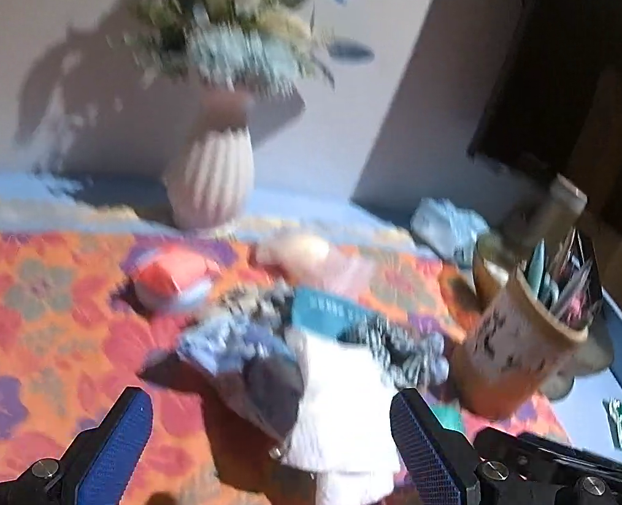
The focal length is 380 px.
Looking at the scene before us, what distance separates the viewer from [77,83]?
0.371m

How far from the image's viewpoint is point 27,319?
23.1 cm

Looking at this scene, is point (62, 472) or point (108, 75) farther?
point (108, 75)

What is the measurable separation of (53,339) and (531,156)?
2.158ft

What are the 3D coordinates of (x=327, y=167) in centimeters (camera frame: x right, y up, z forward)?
(2.6, 13.0, 56.2)

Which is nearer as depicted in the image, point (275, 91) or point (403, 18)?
point (275, 91)

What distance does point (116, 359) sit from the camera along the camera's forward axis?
0.783 ft

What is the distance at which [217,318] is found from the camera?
0.905 ft

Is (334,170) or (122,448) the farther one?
(334,170)

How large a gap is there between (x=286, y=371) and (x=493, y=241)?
1.561 feet

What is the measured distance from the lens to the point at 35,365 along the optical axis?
20.5 cm

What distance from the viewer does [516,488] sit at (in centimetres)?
6.2

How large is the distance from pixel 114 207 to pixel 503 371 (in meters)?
0.445

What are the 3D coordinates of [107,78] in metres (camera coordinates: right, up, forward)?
(-0.244, 0.226, 0.383)

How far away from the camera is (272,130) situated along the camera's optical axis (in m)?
0.502

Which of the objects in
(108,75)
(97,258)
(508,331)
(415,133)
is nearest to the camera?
(508,331)

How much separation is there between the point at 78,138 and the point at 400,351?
1.505 ft

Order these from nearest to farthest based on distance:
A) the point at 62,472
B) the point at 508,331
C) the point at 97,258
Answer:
the point at 62,472 → the point at 508,331 → the point at 97,258

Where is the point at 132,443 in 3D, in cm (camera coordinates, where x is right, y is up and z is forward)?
(-4.9, -5.3, 8.6)

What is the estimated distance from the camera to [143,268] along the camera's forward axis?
270 millimetres

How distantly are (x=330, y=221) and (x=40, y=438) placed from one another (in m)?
0.438

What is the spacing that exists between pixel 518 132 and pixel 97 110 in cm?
58.4

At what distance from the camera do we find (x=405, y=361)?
277 mm
